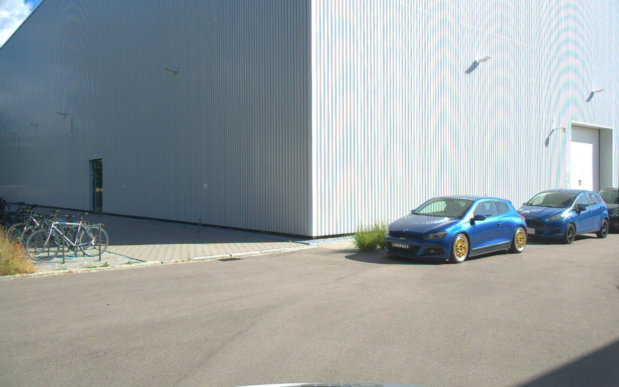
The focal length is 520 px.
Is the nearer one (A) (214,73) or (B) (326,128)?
(B) (326,128)

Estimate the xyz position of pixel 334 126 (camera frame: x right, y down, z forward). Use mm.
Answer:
(598, -1796, 15287)

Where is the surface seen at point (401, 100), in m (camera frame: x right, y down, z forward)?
(2.87, -2.82, 17.13)

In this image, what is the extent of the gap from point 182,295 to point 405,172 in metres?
11.1

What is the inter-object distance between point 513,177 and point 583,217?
658cm

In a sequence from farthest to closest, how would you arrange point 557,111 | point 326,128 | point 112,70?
point 112,70 > point 557,111 > point 326,128

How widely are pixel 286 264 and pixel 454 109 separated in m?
10.7

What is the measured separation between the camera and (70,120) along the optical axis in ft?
108

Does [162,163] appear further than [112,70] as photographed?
No

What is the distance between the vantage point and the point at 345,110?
51.0 ft

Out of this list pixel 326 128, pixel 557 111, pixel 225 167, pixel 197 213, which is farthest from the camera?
pixel 557 111

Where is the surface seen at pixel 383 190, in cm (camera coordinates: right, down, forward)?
(221, 0, 1658)

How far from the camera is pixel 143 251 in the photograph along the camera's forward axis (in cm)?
1343

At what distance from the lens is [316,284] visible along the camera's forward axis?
8497mm

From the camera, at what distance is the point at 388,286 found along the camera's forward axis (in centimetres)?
832

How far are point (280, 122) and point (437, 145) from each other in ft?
19.6

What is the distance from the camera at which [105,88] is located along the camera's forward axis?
27970 mm

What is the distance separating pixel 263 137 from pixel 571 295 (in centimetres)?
1071

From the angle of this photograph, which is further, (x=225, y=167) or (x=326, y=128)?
(x=225, y=167)

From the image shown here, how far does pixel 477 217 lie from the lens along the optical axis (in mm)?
11497

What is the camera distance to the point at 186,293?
764 centimetres

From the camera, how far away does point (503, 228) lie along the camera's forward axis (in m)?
12.3

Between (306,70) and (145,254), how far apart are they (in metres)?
6.55
